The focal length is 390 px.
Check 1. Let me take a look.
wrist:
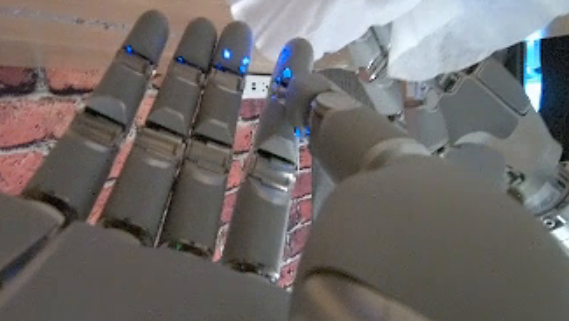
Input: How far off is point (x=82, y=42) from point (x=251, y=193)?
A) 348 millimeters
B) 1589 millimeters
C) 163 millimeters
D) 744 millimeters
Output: A) 348 millimeters
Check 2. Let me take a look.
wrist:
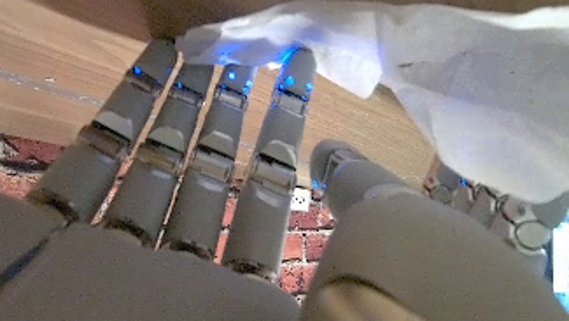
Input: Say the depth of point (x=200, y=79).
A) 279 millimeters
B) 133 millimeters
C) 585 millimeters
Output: B) 133 millimeters
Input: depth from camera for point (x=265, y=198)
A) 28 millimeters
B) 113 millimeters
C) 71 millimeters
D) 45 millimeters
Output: B) 113 millimeters
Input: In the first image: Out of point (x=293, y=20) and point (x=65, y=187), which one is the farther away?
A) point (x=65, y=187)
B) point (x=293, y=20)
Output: B) point (x=293, y=20)
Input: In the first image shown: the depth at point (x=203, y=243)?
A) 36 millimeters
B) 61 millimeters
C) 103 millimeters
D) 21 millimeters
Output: C) 103 millimeters
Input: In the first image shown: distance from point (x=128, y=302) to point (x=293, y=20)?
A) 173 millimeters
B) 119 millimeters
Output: A) 173 millimeters
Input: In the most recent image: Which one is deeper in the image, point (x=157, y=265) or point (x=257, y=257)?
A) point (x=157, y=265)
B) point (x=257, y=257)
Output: B) point (x=257, y=257)
